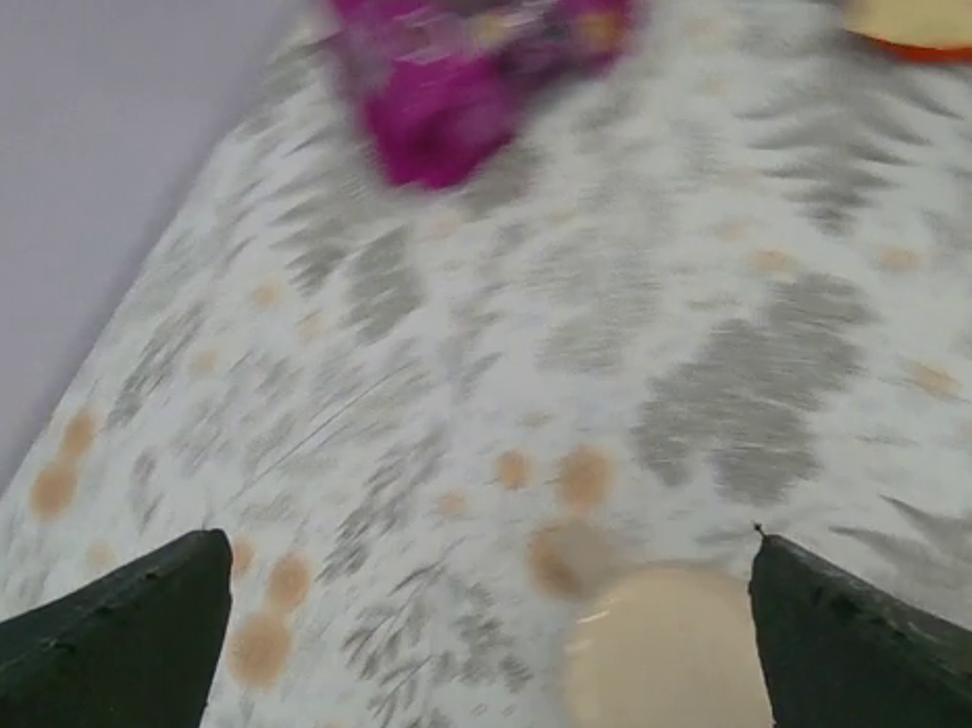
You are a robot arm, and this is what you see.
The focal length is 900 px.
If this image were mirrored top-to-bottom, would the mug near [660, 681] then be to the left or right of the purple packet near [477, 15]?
right
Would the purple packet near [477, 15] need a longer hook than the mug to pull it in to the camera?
yes
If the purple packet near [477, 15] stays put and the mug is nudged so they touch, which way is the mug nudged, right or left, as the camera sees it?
left
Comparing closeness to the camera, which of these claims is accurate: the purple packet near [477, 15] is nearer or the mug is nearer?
the mug is nearer
